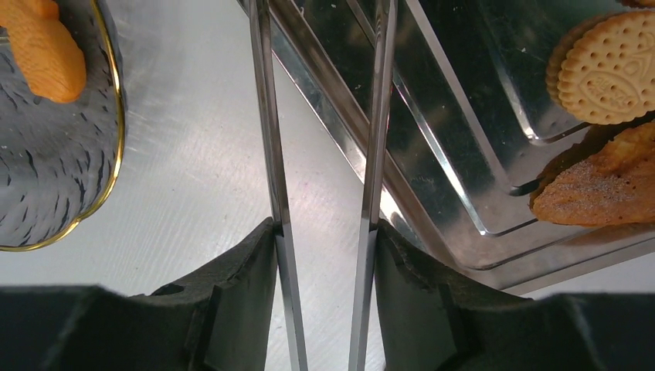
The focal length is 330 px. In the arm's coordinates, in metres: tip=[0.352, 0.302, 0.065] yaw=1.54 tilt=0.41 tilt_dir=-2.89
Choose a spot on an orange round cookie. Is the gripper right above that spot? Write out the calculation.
Orange round cookie: pixel (605, 84)
Where the gripper would land: (338, 171)
Gap right in the picture ~ 0.120 m
Gap up in the picture ~ 0.057 m
Picture right, in the arm's axes = (cos(yaw), sin(yaw)) = (cos(1.54), sin(1.54)) = (0.031, 1.000)
Picture up, in the arm's axes = (-sin(yaw), cos(yaw)) = (-1.000, 0.031)
Move = gap right * picture right + gap up * picture up = 0.120 * (0.031, 1.000) + 0.057 * (-1.000, 0.031) = (-0.053, 0.122) m
New position = tip + move = (0.352, 0.302) + (-0.053, 0.122) = (0.299, 0.424) m
Length of the move = sqrt((-0.053)**2 + 0.122**2) = 0.133 m
Lined up (within 0.02 m)? 0.133 >= 0.02, so no
